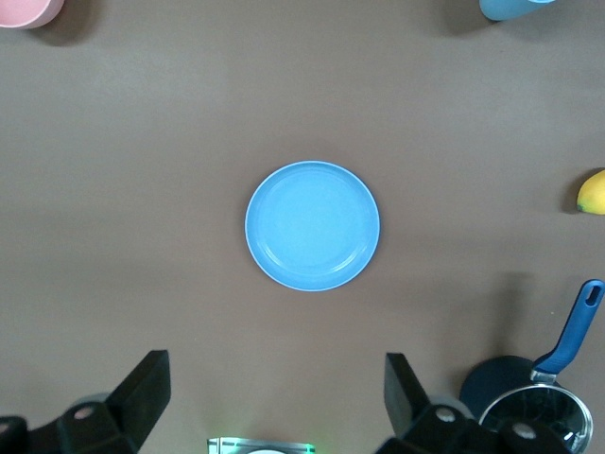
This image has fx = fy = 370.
### Figure out whether the surface at (140, 374) or the surface at (261, 392) is nearer the camera.
the surface at (140, 374)

### What's the depth of the surface at (446, 85) in this frame? A rough figure will do. Don't use digits.
five hundred fifteen millimetres

### Length of the straight line joining the surface at (51, 339) and the surface at (261, 392)? A rough figure will do. Don't use digits.
three hundred seventy-six millimetres

